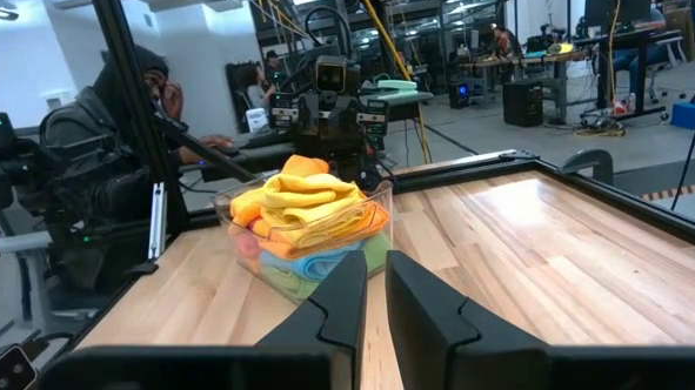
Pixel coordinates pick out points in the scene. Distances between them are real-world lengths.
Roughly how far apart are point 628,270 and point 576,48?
420.4 cm

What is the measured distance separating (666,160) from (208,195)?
10.067ft

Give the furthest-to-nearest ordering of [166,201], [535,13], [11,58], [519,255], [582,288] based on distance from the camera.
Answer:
[535,13], [11,58], [166,201], [519,255], [582,288]

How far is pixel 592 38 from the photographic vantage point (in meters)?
3.592

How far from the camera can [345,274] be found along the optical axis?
89 mm

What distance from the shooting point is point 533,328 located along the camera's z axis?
1.136ft

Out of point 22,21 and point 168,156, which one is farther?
point 22,21

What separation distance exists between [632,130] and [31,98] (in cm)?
565.5

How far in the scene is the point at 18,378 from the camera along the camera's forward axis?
0.363 meters

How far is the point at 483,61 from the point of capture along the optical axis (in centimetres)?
444.1

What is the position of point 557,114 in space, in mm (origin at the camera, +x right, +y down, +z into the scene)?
(2197, -841, 4019)

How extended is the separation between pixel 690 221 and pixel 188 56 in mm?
4686

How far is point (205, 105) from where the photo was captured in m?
4.418

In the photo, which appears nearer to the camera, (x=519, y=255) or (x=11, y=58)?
(x=519, y=255)

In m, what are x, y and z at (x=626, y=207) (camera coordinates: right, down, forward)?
(0.383, 0.017, 0.526)

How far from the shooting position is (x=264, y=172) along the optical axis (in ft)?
3.486

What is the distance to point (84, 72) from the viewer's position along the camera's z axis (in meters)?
3.991

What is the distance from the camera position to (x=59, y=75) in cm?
383.1

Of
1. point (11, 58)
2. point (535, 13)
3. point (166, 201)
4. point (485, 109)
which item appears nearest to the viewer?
point (166, 201)

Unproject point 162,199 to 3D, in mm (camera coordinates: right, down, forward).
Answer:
(-356, 8, 735)

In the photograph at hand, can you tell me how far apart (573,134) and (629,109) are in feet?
2.205

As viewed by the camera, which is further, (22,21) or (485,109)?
(485,109)

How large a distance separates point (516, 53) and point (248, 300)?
4.746 meters
